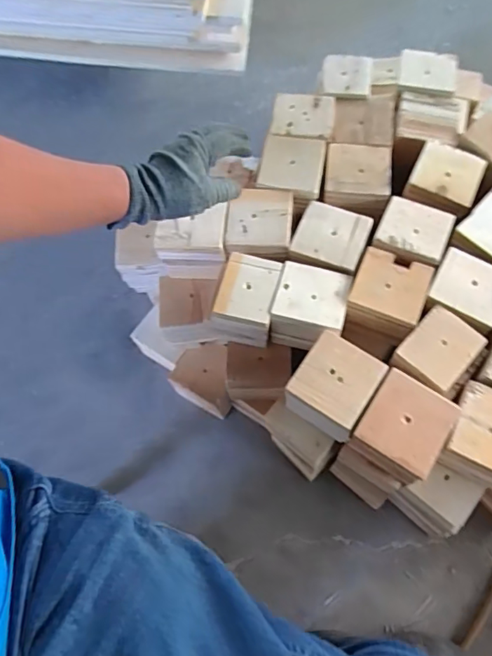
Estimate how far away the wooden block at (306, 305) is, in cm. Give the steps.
Endpoints: (317, 267), (300, 349)
True span ≈ 11.2 cm
Span in pixels = √((317 - 300)² + (349 - 267)²) = 84 px
Focal length ≈ 510 px
Distance = focal length · true span / span in pixels = 510 · 11.2 / 84 = 68.0 cm
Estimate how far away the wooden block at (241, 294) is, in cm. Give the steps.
Endpoints: (253, 256), (236, 342)
True span ≈ 11.8 cm
Span in pixels = √((253 - 236)² + (342 - 256)²) = 88 px
Distance = focal length · true span / span in pixels = 510 · 11.8 / 88 = 68.4 cm
